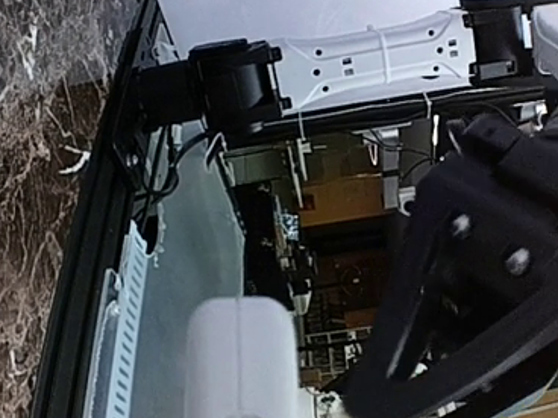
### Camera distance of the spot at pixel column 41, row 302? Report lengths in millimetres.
294 millimetres.

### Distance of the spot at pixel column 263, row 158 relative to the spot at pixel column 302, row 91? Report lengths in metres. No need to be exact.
4.08 metres.

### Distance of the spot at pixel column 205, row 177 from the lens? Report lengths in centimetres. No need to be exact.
77 centimetres.

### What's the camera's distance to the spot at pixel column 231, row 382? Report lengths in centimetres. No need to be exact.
7 centimetres.

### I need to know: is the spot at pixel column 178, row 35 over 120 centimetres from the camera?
No.

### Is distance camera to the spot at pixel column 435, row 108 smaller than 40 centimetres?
No.

